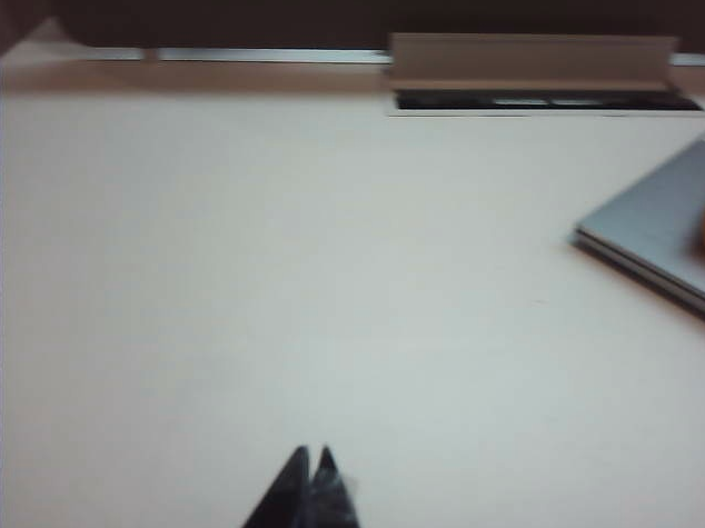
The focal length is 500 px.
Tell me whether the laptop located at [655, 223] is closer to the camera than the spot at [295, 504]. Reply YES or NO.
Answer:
NO
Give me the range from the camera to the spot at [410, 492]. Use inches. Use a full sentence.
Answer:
Along the camera's viewing axis, the spot at [410, 492] is 10.3 in out.
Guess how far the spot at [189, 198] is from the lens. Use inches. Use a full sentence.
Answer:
The distance from the camera to the spot at [189, 198] is 18.0 in.
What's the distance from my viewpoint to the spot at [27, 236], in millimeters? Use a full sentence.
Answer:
The depth of the spot at [27, 236] is 415 mm.
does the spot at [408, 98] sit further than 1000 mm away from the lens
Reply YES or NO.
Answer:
NO
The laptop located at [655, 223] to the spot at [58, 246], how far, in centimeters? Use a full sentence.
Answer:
The laptop located at [655, 223] and the spot at [58, 246] are 47.5 cm apart.
